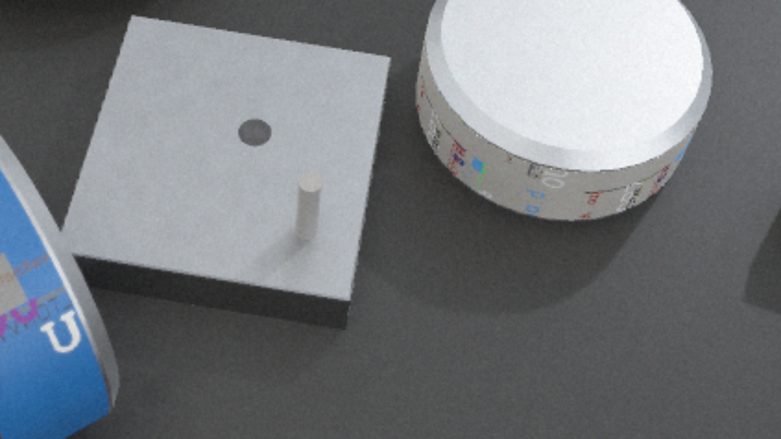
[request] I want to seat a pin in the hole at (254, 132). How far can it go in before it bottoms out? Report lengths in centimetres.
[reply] 1
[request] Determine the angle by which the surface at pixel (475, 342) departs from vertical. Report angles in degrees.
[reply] 90
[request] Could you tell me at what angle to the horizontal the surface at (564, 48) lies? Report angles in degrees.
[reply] 0
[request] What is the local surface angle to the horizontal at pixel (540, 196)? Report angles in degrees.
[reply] 90
